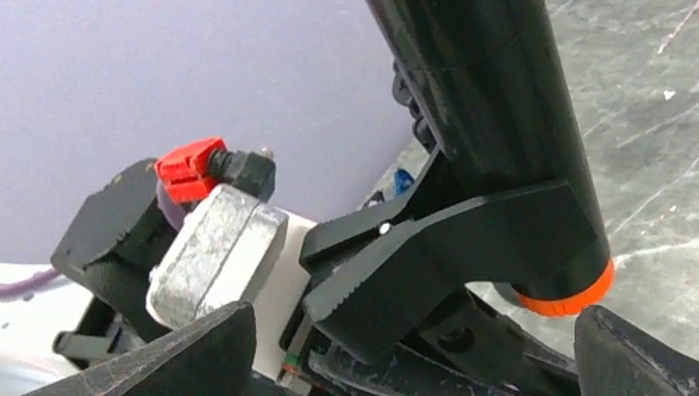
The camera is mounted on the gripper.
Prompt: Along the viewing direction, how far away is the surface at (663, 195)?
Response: approximately 19.0 inches

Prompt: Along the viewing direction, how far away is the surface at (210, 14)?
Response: approximately 27.7 inches

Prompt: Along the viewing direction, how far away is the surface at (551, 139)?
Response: approximately 5.6 inches

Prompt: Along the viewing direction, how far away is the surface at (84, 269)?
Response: approximately 10.4 inches

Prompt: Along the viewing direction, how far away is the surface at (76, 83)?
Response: approximately 26.3 inches

